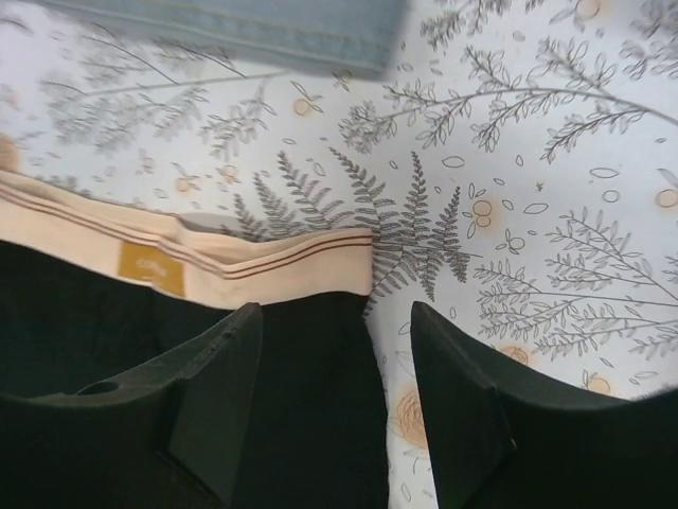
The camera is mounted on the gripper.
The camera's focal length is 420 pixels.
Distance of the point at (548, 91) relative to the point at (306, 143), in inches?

4.6

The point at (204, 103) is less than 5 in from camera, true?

no

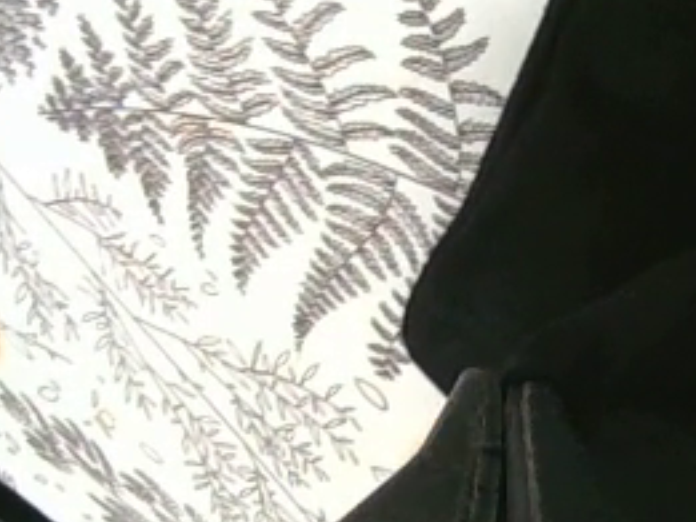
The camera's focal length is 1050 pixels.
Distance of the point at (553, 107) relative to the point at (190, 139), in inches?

3.6

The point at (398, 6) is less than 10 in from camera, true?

yes

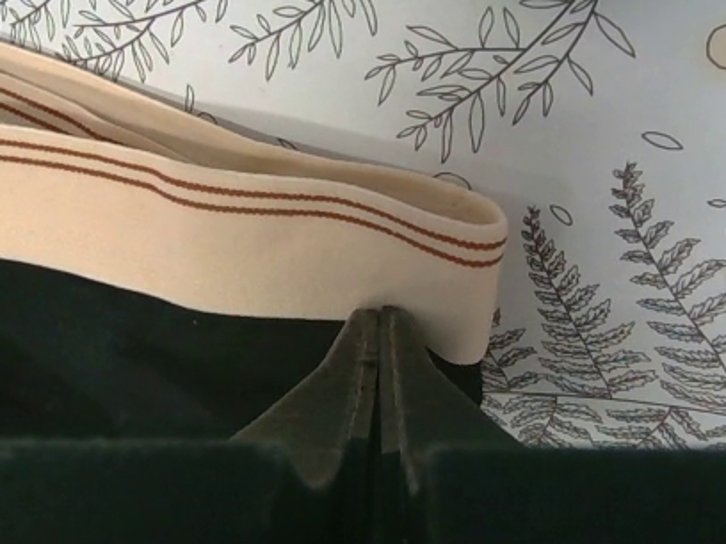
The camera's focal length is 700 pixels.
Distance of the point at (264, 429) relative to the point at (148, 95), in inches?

3.9

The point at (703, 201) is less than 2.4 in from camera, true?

no

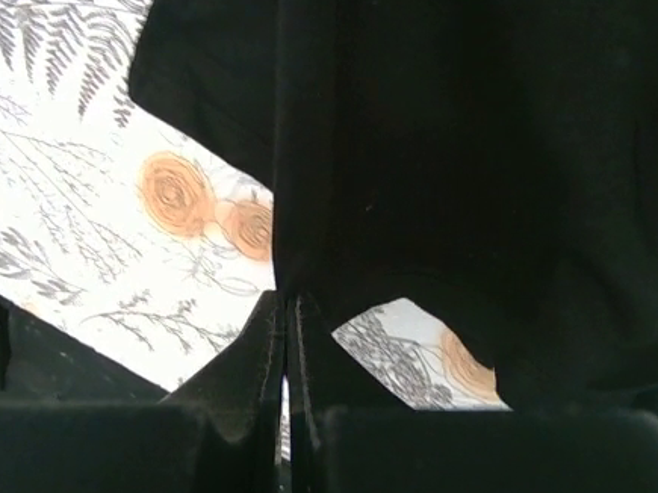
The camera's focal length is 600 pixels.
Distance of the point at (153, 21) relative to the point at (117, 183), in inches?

3.1

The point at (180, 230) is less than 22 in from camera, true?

yes

